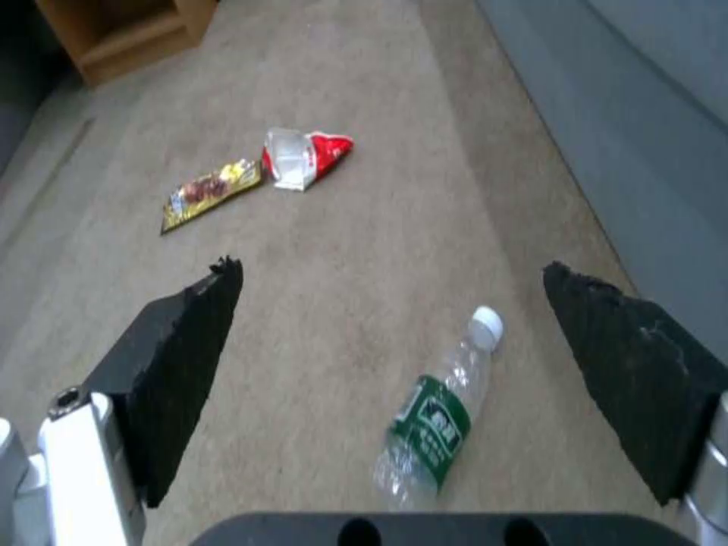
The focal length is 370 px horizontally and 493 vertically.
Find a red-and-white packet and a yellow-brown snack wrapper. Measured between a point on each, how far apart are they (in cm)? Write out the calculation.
Red-and-white packet: pixel (296, 158), depth ≈ 63.5 cm
Yellow-brown snack wrapper: pixel (205, 192), depth ≈ 68.4 cm
Difference across the image ≈ 18.2 cm
Depth difference = 68.4 - 63.5 = 4.9 cm
Total distance = sqrt(difference across the image^2 + depth difference^2) = sqrt(18.2^2 + 4.9^2) = 18.8 cm
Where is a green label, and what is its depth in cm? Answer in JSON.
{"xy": [433, 422], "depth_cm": 31.3}
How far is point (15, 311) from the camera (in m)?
0.663
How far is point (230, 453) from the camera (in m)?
0.413
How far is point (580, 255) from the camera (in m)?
0.432
